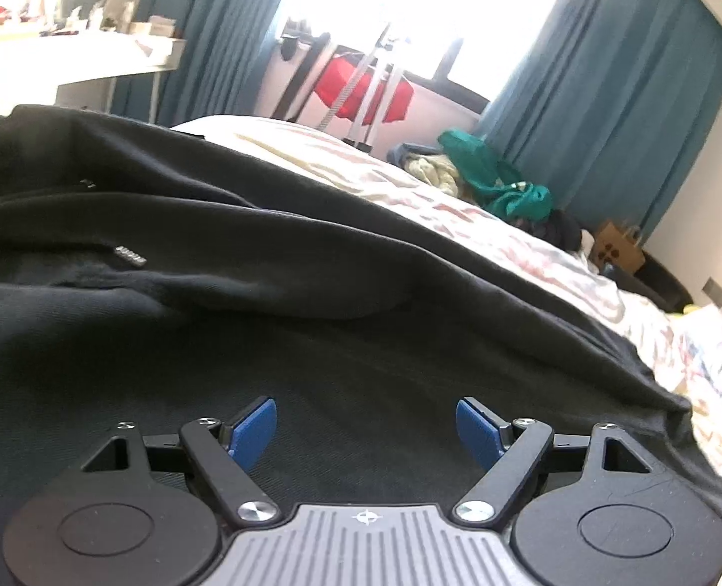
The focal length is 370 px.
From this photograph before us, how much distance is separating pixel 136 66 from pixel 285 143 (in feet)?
4.32

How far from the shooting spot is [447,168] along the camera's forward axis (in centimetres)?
162.9

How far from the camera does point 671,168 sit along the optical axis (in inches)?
66.72

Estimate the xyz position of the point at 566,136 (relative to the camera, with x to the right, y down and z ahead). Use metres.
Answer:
(1.117, -0.881, 1.716)

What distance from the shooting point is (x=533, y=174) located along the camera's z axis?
6.081ft

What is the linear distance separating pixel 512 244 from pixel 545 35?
165.7 cm

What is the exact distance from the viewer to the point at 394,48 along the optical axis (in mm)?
1211

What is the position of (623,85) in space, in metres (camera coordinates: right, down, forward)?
(1.472, -1.213, 1.496)

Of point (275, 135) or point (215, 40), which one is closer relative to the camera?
point (275, 135)

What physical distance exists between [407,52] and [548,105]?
0.99 m

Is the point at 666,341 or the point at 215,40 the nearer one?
the point at 666,341

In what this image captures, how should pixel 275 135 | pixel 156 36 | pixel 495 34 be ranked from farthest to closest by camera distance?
pixel 495 34, pixel 156 36, pixel 275 135

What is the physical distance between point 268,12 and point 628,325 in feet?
6.64

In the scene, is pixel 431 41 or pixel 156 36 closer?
pixel 156 36

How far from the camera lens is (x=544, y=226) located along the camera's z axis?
1495 millimetres

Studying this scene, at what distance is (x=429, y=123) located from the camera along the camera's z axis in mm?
1814

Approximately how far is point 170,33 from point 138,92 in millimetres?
392

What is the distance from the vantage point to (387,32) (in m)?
1.14

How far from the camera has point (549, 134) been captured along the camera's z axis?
1.73m

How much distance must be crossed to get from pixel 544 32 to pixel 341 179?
5.915 ft

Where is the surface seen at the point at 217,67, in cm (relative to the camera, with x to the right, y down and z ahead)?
(-76.9, -121.2, 163.9)

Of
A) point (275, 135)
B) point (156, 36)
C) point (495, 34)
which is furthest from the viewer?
point (495, 34)

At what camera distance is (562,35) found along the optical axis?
1.42 m
